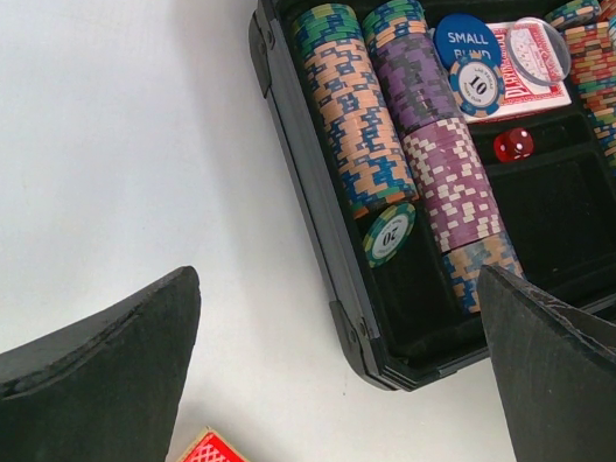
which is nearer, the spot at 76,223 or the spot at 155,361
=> The spot at 155,361.
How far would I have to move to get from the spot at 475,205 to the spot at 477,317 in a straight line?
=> Roughly 5.8 centimetres.
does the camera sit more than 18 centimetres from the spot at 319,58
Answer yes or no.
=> Yes.
